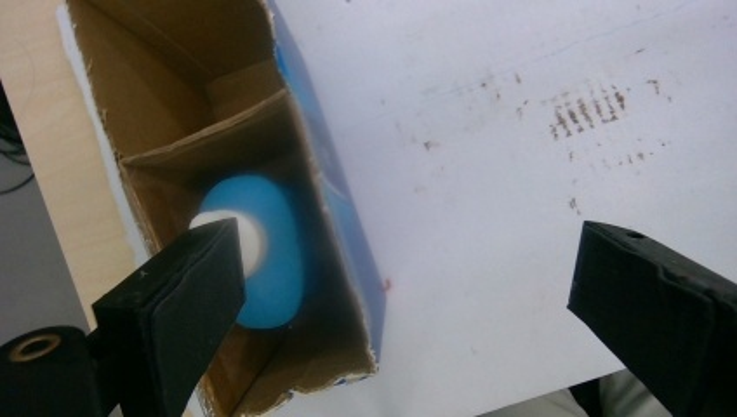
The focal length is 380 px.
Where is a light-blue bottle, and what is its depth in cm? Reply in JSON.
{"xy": [266, 252], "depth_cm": 17.6}
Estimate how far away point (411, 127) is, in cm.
35.2
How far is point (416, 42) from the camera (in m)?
0.350
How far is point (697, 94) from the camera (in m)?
0.338
